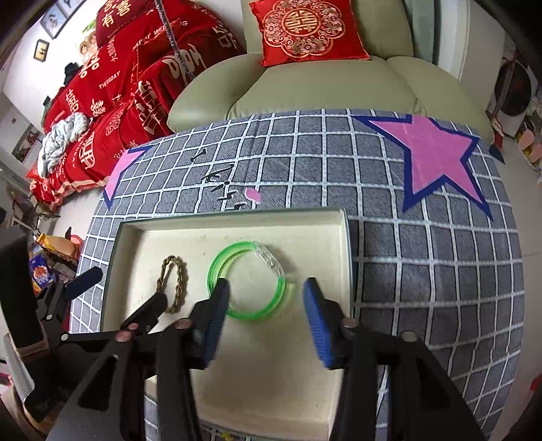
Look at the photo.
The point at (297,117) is 0 centimeters above the work surface.
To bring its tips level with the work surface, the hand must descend 7 centimeters.
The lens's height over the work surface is 20 centimeters.
